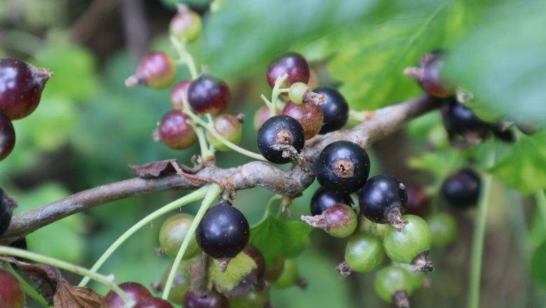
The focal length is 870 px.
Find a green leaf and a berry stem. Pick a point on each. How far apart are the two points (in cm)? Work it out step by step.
Green leaf: at (280, 238), depth ≈ 18.4 cm
Berry stem: at (143, 224), depth ≈ 15.6 cm
Gap across the image ≈ 2.5 cm
Depth gap = 18.4 − 15.6 = 2.8 cm
Total distance = √(gap across the image² + depth gap²) = √(2.5² + 2.8²) = 3.8 cm
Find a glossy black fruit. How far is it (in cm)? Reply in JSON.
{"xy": [222, 232], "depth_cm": 15.2}
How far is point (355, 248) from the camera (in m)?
0.164
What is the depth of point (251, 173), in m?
0.161
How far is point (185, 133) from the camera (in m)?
0.180
